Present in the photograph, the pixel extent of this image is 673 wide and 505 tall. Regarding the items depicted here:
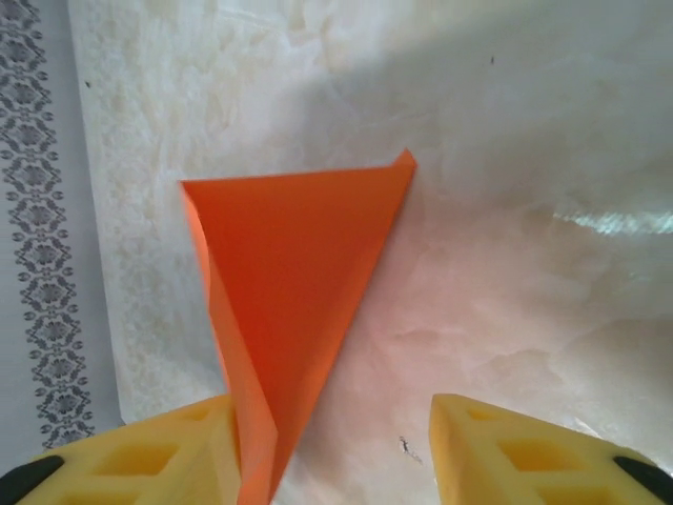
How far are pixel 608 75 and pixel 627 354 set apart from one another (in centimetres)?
6.7

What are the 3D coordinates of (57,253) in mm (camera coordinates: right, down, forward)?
(-425, -6, 622)

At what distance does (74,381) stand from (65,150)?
35.8cm

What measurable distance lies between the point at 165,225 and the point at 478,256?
299 mm

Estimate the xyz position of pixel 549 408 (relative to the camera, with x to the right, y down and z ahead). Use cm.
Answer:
(6.0, 4.3, 11.6)

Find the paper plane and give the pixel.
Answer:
(294,263)

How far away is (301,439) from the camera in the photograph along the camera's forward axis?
0.22 meters

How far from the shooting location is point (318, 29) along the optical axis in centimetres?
17.2

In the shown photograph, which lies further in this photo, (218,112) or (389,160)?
(218,112)

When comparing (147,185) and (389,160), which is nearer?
(389,160)

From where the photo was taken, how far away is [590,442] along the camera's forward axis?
0.07 m

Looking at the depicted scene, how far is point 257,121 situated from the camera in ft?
0.71

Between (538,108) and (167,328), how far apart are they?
0.36 metres

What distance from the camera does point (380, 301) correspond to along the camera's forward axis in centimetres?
16.3

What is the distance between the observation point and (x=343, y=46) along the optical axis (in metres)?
0.16

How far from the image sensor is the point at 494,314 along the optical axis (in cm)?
12.5

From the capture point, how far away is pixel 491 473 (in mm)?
59

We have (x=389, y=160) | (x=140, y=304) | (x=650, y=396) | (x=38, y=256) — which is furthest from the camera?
(x=38, y=256)
